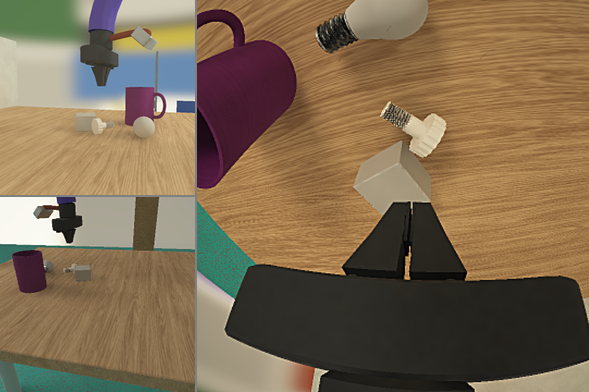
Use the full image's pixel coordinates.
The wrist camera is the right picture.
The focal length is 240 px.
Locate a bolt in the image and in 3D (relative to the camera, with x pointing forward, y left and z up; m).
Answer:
(416, 129), at (0.191, -0.019, 0.055)

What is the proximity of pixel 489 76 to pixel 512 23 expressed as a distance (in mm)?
52

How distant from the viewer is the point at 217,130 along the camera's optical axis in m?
0.11

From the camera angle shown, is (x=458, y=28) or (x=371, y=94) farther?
(x=371, y=94)

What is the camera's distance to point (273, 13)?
0.15 m

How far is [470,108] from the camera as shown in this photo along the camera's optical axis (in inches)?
7.76

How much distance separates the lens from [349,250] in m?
0.37

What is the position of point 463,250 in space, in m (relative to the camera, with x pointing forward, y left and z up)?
(0.343, -0.104, -0.081)

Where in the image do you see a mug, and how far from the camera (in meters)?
(222, 97), 0.113 meters

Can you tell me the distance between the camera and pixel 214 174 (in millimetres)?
151

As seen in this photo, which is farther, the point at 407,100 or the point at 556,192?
the point at 556,192

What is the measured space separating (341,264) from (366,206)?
16.4 centimetres

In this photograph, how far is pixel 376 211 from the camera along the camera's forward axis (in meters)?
0.30

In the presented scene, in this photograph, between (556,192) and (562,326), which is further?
(556,192)

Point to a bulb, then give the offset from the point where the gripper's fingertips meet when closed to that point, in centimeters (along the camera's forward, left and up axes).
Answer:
(371, 22), offset (-0.4, 2.6, 11.6)

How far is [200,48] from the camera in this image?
6.53 inches

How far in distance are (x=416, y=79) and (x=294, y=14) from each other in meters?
0.12

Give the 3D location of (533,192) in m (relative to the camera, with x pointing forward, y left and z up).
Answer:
(0.253, -0.168, 0.005)

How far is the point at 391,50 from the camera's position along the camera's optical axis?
171mm

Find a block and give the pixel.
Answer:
[393,179]

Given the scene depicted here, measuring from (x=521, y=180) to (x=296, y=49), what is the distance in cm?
26.7
